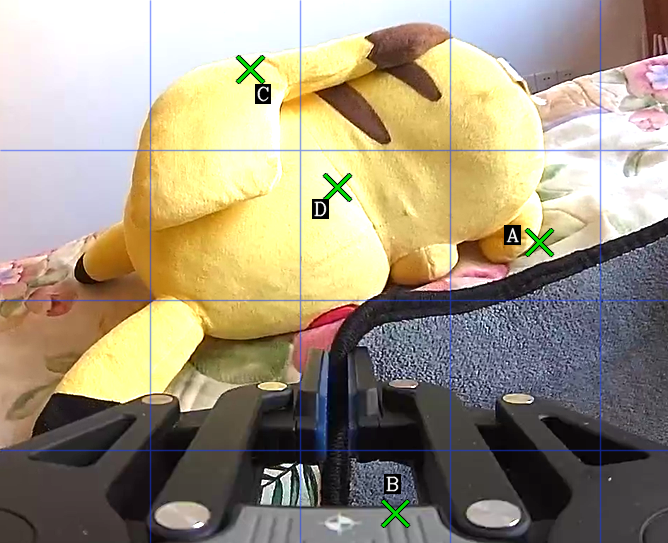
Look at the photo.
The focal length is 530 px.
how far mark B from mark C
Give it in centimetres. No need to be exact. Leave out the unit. 39
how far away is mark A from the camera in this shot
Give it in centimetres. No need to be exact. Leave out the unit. 47
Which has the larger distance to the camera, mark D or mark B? mark D
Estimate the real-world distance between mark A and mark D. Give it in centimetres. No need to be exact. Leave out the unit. 20
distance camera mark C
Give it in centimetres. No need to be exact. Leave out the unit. 39
